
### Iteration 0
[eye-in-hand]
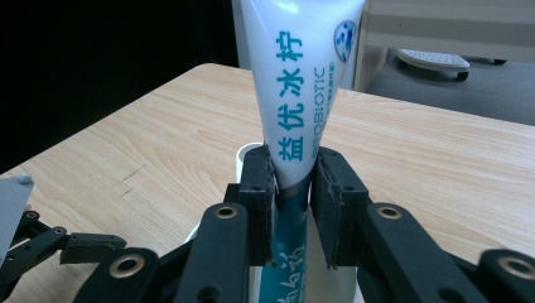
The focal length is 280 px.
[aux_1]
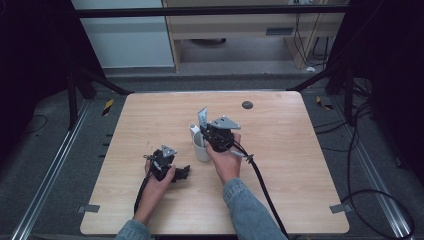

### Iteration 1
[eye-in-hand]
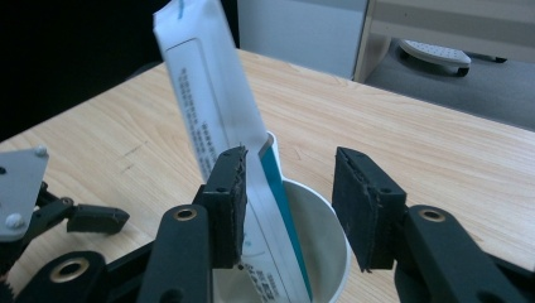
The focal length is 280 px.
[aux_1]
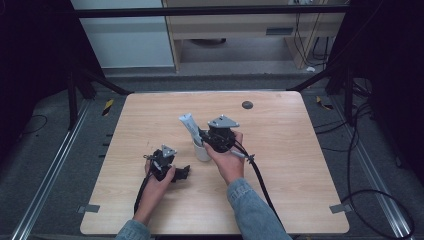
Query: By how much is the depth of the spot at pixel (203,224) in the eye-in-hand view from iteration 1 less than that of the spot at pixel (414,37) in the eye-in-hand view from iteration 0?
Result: 108.7 cm.
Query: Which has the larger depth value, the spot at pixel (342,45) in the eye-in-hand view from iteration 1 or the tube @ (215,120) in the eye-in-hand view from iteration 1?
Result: The spot at pixel (342,45) in the eye-in-hand view from iteration 1.
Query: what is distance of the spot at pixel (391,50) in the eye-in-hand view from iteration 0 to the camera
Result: Roughly 182.8 cm.
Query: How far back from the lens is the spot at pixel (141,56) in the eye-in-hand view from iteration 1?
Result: Roughly 142.8 cm.
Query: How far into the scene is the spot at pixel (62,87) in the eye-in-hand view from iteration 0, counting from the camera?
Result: Roughly 113.4 cm.
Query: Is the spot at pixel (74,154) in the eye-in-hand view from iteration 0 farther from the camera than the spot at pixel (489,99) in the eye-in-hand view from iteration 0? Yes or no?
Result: No.
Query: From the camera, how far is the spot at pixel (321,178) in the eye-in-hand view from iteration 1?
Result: Roughly 27.8 cm.
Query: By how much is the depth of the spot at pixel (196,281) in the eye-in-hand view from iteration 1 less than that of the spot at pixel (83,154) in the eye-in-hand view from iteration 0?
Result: 29.5 cm.
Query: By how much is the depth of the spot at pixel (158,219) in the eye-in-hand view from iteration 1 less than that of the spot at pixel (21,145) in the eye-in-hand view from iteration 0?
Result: 82.6 cm.
